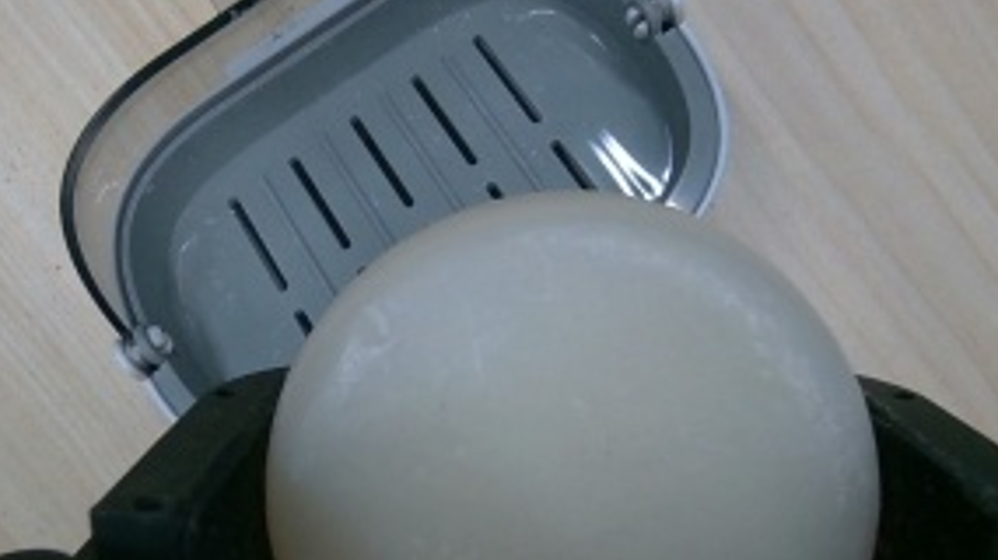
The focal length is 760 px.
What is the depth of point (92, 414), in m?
0.20
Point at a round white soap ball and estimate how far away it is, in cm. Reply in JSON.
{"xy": [572, 484], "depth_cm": 7.4}
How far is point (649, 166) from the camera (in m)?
0.17
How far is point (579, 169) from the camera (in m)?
0.17
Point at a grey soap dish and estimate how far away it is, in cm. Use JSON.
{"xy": [358, 106], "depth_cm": 16.9}
